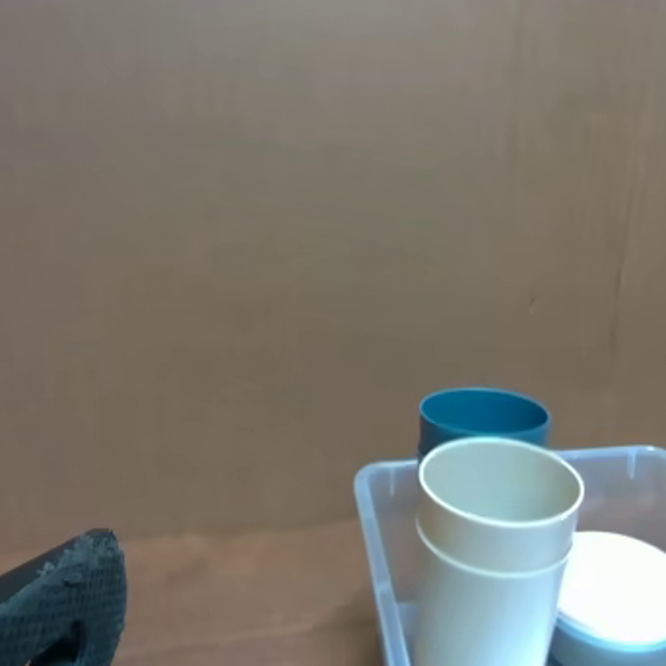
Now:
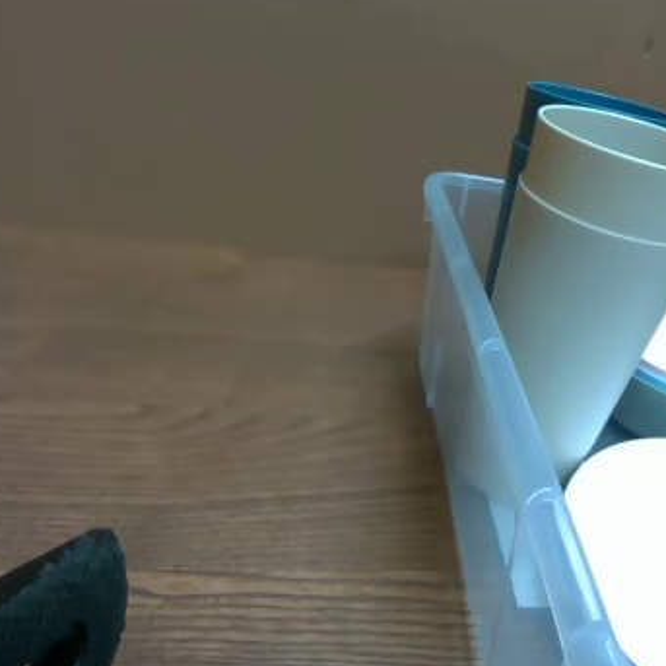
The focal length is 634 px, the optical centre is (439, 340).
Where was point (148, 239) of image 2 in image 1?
[118, 540]
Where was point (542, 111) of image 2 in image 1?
[425, 465]
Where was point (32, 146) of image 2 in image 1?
[6, 481]
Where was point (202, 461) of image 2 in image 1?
out of view
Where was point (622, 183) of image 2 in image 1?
[489, 538]
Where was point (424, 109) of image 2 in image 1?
[352, 385]
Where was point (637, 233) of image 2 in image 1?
[512, 570]
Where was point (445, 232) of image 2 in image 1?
[372, 549]
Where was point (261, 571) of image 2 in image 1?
out of view
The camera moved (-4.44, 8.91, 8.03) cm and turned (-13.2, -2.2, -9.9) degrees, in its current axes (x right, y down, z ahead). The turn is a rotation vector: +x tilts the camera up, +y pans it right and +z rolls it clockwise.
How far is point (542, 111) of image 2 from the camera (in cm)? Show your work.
Same point in image 1: (425, 465)
Lens distortion: small
With the camera's turn undone = (425, 465) rotated by (13.2, 2.2, 9.9) degrees = (441, 316)
Disparity in y = 316 − 111 = 205 px
Pixels from centre = 316 − 340 = -24 px
Depth = (focal length × move down − pixels from centre × move ahead) ÷ disparity = (634 × 8.91 − (-24) × 8.03) ÷ 205 = (5648.94 − (-192.72)) ÷ 205 = 5841.66 ÷ 205 = 28.5 cm
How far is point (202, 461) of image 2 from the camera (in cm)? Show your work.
Same point in image 1: out of view, so can't triangulate
Depth by eye ≈ 34.7 cm
